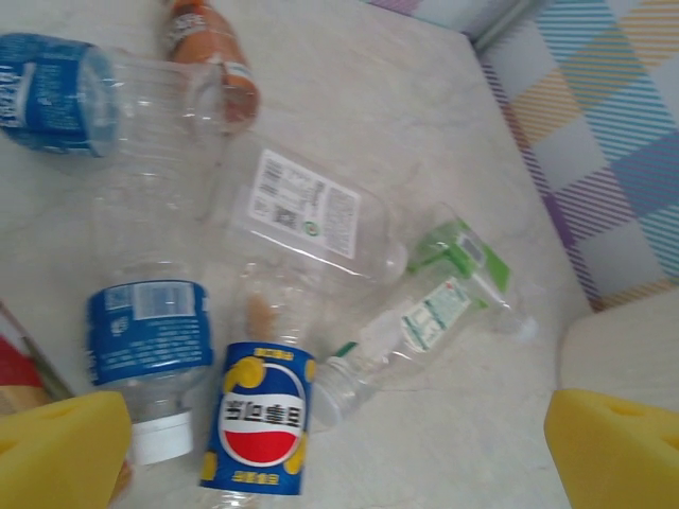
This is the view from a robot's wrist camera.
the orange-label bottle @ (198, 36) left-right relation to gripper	left
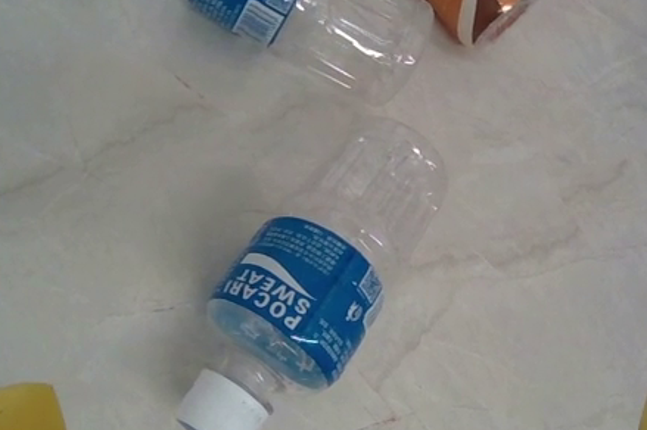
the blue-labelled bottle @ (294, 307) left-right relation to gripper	left
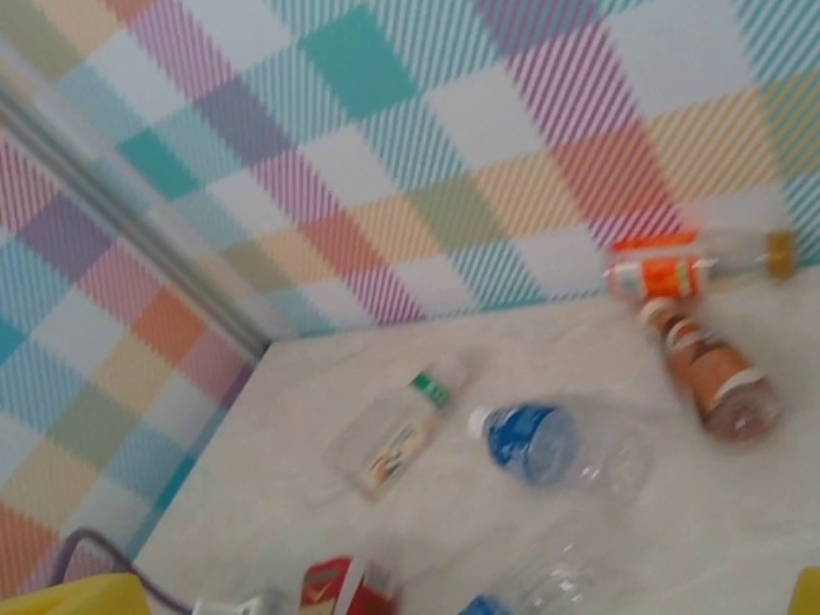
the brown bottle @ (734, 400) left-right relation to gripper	right
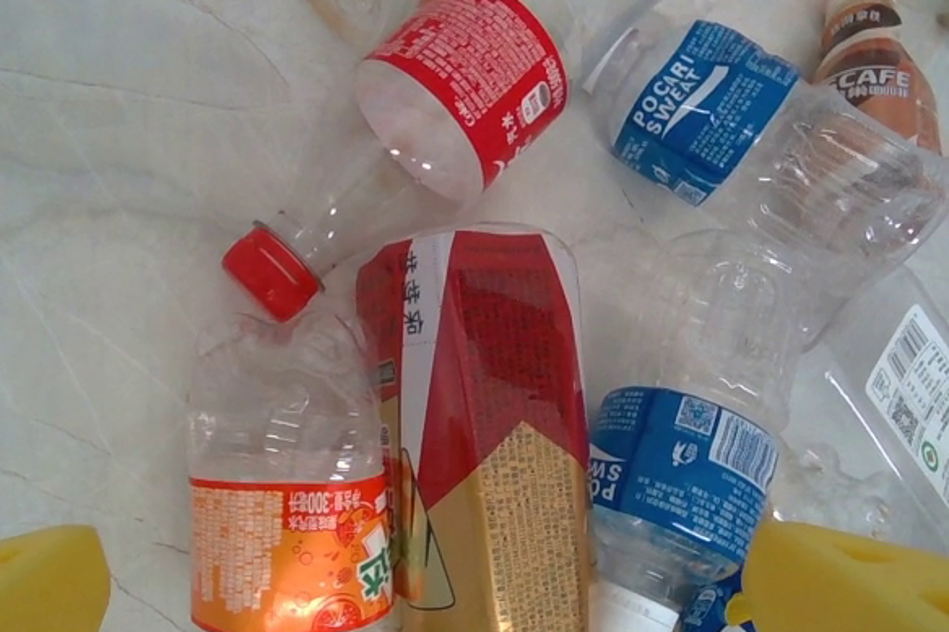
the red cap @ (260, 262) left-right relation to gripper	left
